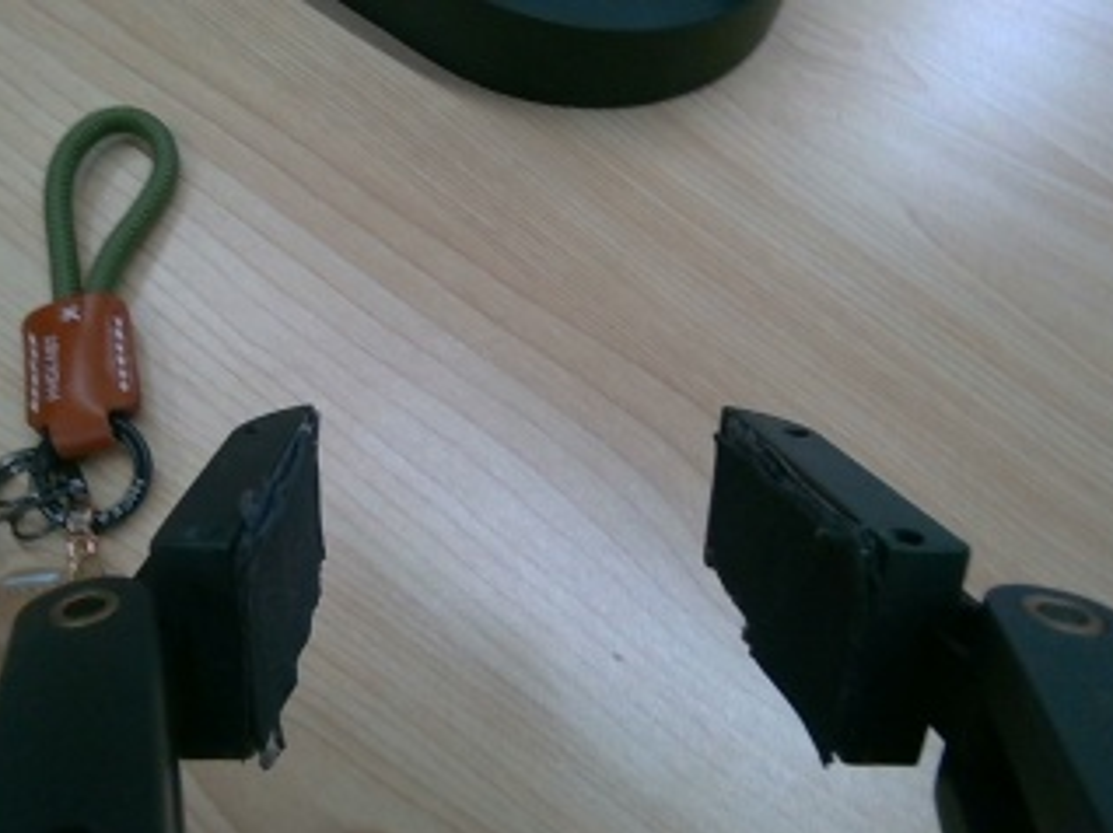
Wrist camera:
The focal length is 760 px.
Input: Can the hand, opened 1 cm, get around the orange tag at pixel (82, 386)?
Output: no
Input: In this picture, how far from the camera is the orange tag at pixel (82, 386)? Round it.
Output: Roughly 0.18 m from the viewpoint.
